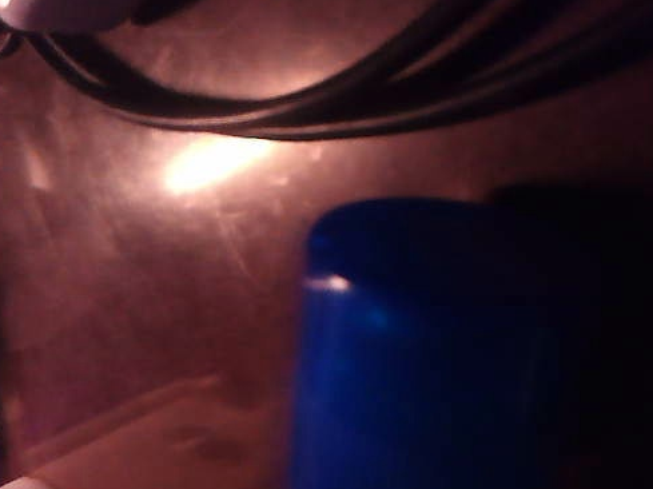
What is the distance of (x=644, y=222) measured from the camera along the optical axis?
0.077 metres

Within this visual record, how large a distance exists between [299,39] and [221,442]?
0.106 meters

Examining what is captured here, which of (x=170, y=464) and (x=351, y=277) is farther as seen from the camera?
(x=170, y=464)

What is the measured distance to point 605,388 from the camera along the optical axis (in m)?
0.085

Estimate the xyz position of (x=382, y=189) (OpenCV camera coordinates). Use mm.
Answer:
(10, -10, 106)

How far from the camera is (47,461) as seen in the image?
0.264m

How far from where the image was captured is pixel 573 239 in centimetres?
8.4

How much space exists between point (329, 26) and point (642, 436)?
81 mm

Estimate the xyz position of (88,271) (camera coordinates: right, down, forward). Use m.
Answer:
(-0.073, 0.009, 0.191)

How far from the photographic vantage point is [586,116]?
0.260ft

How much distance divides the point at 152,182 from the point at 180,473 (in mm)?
89

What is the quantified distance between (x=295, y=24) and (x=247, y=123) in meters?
0.020

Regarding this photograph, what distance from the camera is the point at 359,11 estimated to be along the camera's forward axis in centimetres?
10.0

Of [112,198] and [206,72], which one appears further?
[112,198]

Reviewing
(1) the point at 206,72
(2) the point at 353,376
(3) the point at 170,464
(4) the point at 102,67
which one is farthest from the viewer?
(3) the point at 170,464

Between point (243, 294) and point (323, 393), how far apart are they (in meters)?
0.071

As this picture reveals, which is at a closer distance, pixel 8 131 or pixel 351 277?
pixel 351 277

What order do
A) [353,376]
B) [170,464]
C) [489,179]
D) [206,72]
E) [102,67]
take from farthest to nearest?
[170,464] → [102,67] → [206,72] → [489,179] → [353,376]

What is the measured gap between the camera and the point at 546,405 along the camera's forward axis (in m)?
0.065

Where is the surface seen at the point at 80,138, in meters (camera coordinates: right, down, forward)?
(-0.068, -0.029, 0.174)

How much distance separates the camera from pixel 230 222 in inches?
5.38

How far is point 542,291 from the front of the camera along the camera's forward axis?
64 millimetres

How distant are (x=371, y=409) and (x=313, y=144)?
6.2 centimetres
